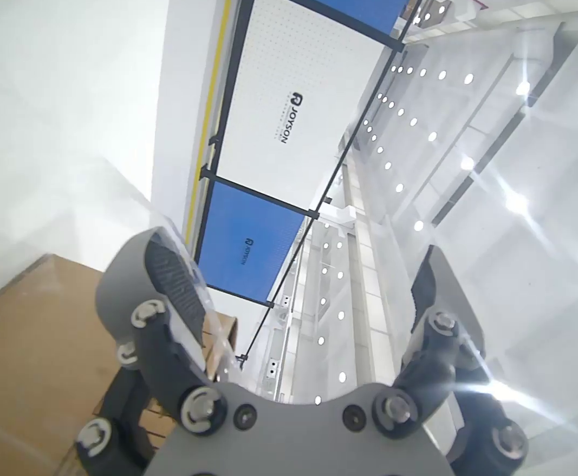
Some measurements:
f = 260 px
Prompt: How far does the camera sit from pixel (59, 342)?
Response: 6.6 inches

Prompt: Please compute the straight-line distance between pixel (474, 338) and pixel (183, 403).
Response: 3.5 inches

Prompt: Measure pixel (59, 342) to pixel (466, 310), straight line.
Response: 9.1 inches

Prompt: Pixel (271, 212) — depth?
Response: 103.5 inches

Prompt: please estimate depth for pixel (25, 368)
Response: 6.0 inches

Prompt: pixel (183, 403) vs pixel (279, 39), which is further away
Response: Pixel (279, 39)

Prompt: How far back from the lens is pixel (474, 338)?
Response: 3.1 inches

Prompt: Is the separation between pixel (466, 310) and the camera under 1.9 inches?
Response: No

